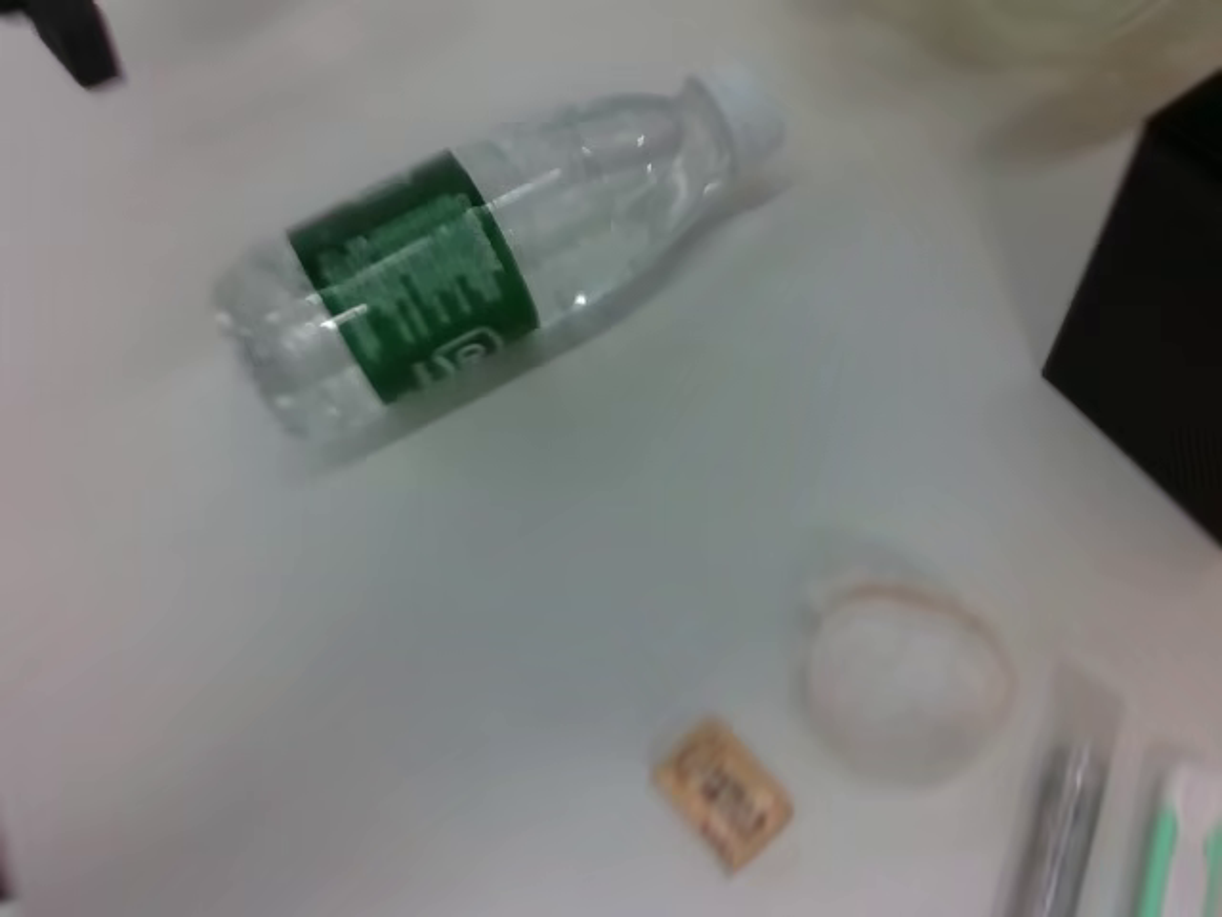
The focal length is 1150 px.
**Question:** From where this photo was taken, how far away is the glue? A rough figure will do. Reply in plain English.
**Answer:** Depth: 29 centimeters.

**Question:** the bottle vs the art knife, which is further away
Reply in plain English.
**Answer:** The farther one is the bottle.

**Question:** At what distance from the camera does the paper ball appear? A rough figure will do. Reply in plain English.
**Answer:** The camera is 31 centimeters from the paper ball.

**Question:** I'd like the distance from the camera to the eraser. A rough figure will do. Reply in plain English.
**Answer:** Estimated at 30 centimeters.

